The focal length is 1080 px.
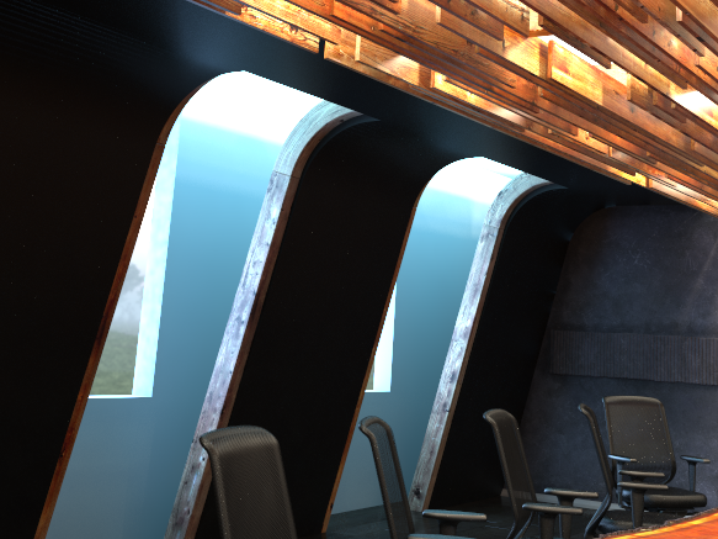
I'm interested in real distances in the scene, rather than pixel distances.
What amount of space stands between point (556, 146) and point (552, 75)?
6.97 ft

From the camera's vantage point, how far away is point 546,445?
11.8 meters

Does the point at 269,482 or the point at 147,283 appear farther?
the point at 147,283

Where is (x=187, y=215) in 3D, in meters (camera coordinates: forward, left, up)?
(8.58, 1.34, 0.43)

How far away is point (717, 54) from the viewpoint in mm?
4796

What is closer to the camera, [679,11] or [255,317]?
[679,11]

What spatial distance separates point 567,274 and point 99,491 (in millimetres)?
5754

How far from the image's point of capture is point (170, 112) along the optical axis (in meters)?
6.51

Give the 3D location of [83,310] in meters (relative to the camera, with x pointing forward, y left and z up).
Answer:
(6.53, 1.61, -0.22)

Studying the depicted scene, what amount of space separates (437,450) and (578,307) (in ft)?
7.53

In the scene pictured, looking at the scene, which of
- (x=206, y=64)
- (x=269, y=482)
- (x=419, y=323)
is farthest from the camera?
(x=419, y=323)

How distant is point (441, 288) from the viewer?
1193 centimetres

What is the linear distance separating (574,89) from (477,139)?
2324 millimetres

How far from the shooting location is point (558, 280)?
11.8 metres

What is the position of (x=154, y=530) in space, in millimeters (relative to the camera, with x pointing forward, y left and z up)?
(8444, 1482, -1861)

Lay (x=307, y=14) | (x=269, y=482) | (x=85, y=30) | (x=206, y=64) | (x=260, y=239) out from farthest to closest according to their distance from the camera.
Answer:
(x=260, y=239) → (x=206, y=64) → (x=85, y=30) → (x=307, y=14) → (x=269, y=482)

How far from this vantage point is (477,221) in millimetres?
12608

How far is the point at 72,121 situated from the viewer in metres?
6.02

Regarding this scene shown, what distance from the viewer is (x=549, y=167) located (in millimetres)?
9022

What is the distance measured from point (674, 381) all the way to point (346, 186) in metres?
4.65

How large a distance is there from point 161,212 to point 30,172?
102 inches

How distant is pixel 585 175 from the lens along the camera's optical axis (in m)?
9.37

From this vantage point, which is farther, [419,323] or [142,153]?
[419,323]
